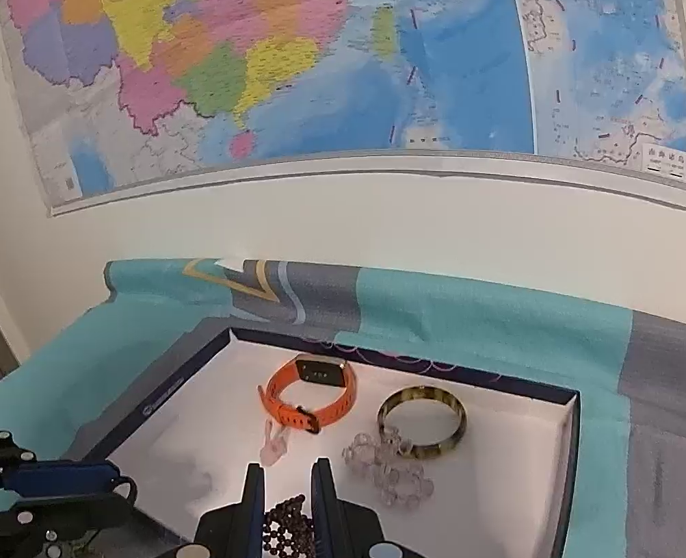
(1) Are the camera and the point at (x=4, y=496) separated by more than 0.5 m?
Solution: no
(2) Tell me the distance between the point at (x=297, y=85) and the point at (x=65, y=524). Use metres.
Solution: 0.366 m
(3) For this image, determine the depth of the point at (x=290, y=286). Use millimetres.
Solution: 435 mm
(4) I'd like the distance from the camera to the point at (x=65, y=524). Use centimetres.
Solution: 12.0 cm
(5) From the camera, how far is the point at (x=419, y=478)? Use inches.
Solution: 8.8 in
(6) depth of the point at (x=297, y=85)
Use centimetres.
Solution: 35.3 cm
